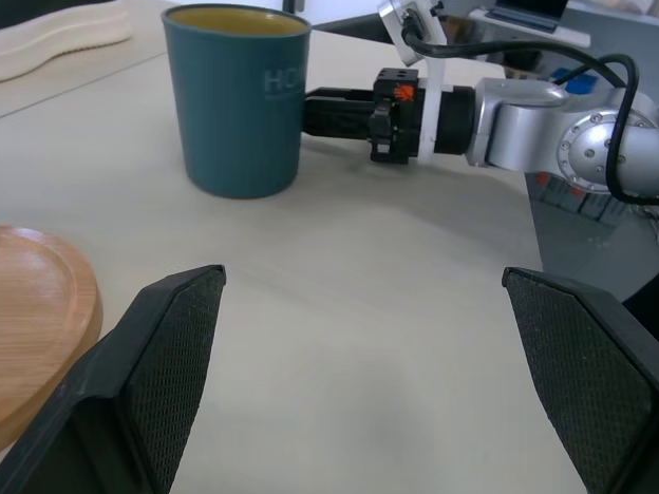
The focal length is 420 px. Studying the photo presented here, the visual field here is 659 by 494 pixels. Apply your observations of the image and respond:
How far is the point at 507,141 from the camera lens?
27.6 centimetres

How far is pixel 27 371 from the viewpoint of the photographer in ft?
0.486

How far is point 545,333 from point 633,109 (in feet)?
0.755

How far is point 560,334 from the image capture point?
79 mm

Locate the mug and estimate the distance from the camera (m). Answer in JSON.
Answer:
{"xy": [243, 101], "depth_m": 0.225}

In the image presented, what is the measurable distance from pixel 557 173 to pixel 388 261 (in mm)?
139

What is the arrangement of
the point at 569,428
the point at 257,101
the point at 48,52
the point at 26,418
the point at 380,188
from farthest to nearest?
1. the point at 48,52
2. the point at 380,188
3. the point at 257,101
4. the point at 26,418
5. the point at 569,428

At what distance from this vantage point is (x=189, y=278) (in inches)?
3.34

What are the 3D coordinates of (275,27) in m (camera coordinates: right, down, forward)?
(-0.033, -0.134, 0.253)

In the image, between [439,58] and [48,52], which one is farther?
[48,52]

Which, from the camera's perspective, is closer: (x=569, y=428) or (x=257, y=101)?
(x=569, y=428)

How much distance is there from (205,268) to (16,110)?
34.2 centimetres

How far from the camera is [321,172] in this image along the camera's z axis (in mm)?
302

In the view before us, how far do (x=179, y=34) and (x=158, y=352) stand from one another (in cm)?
18.7

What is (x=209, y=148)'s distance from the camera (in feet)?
0.786

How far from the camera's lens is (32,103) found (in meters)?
0.342

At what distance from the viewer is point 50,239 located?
0.653ft

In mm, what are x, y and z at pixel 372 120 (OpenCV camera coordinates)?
(28, -83, 273)
